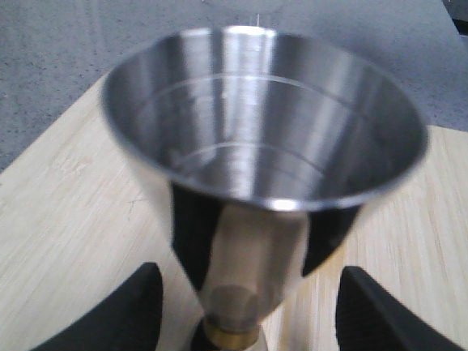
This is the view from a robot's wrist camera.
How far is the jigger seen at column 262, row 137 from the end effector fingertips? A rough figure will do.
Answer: 5 centimeters from the fingertips.
